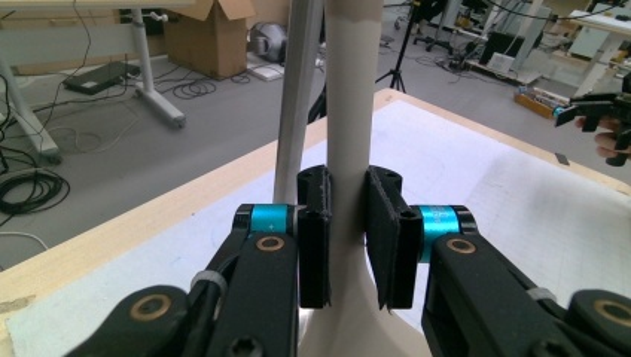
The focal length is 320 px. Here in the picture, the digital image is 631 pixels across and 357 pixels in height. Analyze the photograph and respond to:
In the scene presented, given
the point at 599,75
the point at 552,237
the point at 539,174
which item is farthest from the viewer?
the point at 599,75

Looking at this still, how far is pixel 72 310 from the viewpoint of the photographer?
0.970 feet

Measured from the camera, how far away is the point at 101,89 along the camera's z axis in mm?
1900

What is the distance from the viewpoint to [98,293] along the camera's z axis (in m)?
0.312

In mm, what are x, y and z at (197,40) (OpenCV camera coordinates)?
(-811, -941, 2199)

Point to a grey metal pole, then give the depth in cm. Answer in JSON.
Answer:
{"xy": [298, 95], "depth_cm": 20.1}

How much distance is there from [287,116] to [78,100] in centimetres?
208.3

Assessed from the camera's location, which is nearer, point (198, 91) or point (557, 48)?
point (198, 91)

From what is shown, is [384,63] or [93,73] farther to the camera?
[384,63]

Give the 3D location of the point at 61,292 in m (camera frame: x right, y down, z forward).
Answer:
(-0.244, 0.109, 0.307)

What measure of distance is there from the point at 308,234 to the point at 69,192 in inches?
59.71

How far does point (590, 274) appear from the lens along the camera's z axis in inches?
17.04

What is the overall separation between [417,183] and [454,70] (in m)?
3.324

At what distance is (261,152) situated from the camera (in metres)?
0.545

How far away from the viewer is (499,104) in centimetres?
276.3

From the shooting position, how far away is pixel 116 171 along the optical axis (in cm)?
138.0

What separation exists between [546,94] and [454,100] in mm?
1060

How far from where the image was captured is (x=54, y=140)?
147.5 cm
